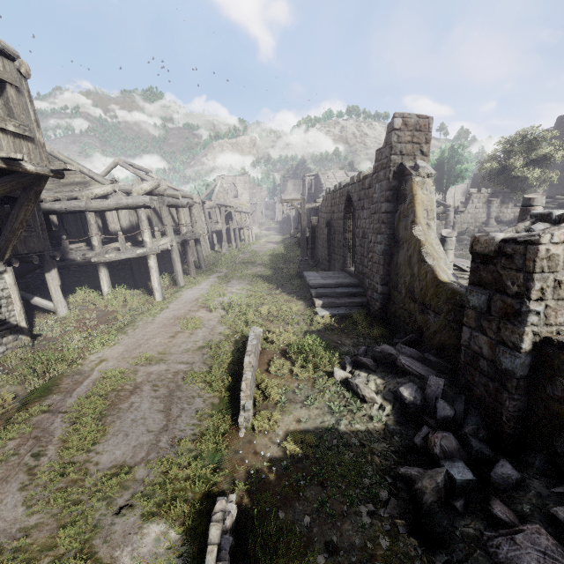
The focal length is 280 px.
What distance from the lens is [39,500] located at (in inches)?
174

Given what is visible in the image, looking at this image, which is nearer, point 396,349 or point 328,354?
point 396,349

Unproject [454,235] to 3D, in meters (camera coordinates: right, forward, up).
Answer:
(6.87, 11.24, 1.84)

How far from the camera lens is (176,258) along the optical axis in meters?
15.6

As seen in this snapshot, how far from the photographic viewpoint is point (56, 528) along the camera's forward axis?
4.05 meters

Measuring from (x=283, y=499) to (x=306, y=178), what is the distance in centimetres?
4938

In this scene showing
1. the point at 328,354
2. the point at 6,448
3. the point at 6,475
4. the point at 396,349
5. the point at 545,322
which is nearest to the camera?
the point at 545,322

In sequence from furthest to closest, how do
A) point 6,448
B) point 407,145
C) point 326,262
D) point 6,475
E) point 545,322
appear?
point 326,262 → point 407,145 → point 6,448 → point 6,475 → point 545,322

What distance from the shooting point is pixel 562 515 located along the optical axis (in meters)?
3.60

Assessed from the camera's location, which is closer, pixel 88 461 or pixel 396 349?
pixel 88 461

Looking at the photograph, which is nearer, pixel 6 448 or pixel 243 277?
pixel 6 448

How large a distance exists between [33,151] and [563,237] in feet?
39.9

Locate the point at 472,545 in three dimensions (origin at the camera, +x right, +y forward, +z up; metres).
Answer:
(2.50, 3.70, -3.46)

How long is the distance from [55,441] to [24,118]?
328 inches

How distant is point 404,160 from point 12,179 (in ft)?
37.5

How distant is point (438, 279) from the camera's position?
7250 millimetres

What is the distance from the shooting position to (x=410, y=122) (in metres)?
8.85

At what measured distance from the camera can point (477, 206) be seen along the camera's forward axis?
2439cm

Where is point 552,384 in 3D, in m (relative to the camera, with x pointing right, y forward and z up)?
(4.23, 4.42, -1.61)

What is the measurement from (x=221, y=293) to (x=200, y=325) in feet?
12.6

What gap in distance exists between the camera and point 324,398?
6.58m

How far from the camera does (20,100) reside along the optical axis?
7660 millimetres

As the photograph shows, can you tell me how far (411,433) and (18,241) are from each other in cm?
1224
